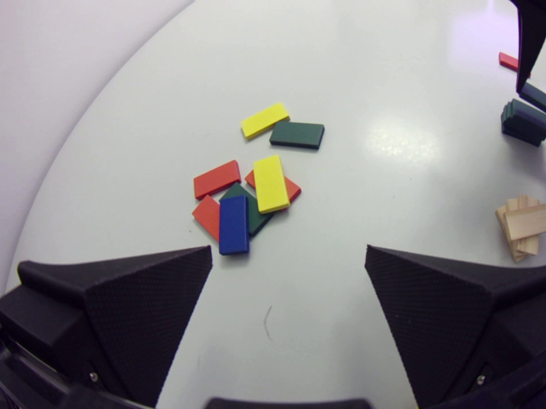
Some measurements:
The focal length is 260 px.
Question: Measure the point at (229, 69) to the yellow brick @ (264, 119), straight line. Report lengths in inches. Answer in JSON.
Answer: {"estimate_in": 5}

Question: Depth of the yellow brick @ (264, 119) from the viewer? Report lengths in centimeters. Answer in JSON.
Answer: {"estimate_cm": 22}

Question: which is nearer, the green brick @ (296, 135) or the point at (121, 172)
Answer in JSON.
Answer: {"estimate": "green brick @ (296, 135)"}

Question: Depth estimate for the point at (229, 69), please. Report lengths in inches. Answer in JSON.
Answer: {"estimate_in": 11}

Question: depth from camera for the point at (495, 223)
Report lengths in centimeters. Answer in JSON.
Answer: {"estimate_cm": 13}

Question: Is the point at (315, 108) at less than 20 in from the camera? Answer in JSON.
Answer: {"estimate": true}

